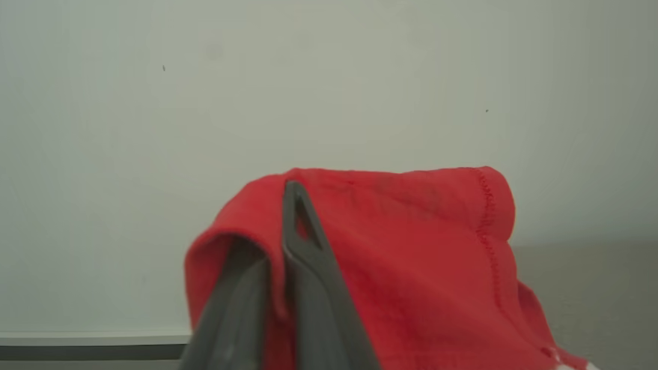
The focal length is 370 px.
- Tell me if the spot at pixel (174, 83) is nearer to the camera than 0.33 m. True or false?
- false
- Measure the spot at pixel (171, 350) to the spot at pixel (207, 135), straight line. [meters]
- Best guess: 0.455 m.
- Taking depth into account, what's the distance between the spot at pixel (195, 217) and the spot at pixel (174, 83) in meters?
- Somewhere around 0.237 m.
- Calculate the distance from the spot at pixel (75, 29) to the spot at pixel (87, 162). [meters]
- Somewhere around 0.214 m.
